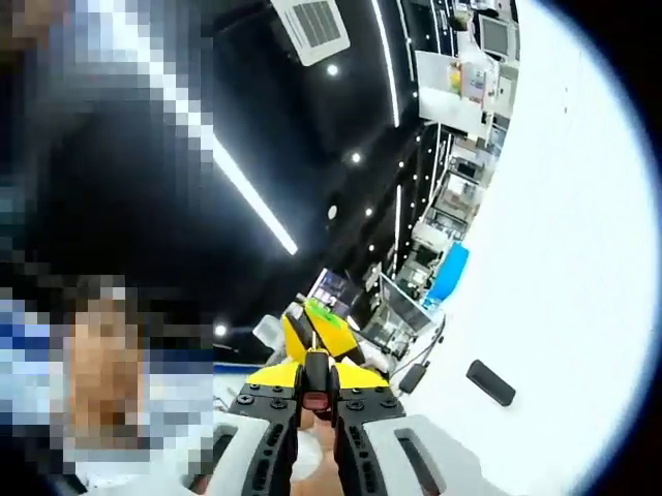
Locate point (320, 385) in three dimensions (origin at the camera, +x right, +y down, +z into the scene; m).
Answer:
(0.000, 0.061, 0.095)

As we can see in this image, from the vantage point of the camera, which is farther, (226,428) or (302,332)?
(302,332)

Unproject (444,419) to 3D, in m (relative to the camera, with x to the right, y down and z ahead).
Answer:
(0.159, 0.203, 0.192)

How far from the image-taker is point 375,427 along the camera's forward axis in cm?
5.4

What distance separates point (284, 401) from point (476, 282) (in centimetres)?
56.0

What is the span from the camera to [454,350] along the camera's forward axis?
342 mm

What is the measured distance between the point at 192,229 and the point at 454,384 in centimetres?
278.3

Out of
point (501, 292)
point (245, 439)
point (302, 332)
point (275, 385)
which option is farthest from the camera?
point (501, 292)

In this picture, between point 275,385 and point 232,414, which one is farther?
point 275,385

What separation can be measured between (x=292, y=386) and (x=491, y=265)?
1.589ft

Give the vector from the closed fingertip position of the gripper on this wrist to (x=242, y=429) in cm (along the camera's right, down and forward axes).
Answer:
(-3.6, -0.3, -7.8)

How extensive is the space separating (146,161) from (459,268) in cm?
256.0

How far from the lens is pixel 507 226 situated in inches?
13.48

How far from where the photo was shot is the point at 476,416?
0.129 meters

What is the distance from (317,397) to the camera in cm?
9.1

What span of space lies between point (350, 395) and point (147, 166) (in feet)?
7.987

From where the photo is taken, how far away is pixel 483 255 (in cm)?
49.0

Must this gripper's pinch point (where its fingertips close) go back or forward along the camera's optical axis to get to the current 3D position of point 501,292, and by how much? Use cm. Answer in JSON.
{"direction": "forward", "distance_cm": 12.4}

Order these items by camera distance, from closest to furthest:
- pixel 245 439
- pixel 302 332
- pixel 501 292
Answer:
1. pixel 245 439
2. pixel 302 332
3. pixel 501 292

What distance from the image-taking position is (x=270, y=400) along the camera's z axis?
0.069 metres

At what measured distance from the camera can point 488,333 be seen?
230mm

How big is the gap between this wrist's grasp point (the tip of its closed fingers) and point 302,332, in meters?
0.029

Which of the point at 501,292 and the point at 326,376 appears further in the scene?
the point at 501,292

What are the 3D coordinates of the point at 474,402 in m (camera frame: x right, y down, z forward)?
(0.165, 0.152, 0.154)

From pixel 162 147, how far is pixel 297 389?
7.647ft

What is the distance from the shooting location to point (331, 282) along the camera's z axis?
183.5cm
